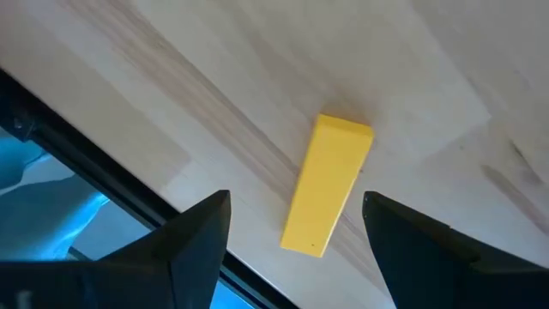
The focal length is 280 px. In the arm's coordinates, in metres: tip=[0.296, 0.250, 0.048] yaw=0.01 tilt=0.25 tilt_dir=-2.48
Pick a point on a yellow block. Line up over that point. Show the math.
Yellow block: at (328, 185)
Going straight down, the gripper lands at: (308, 152)
Offset right in the picture ≈ 0.012 m
Offset up in the picture ≈ -0.017 m
Picture right, in the arm's axes = (cos(yaw), sin(yaw)) = (cos(0.01), sin(0.01)) = (1.000, 0.010)
Picture up, in the arm's axes = (-sin(yaw), cos(yaw)) = (-0.010, 1.000)
Move = offset right * picture right + offset up * picture up = 0.012 * (1.000, 0.010) + (-0.017) * (-0.010, 1.000) = (0.012, -0.017) m
Target = tip + move = (0.296, 0.250) + (0.012, -0.017) = (0.308, 0.233) m
Length of the move = sqrt(0.012^2 + (-0.017)^2) = 0.021 m
Lined up already (within 0.02 m)? 0.021 >= 0.02, so no
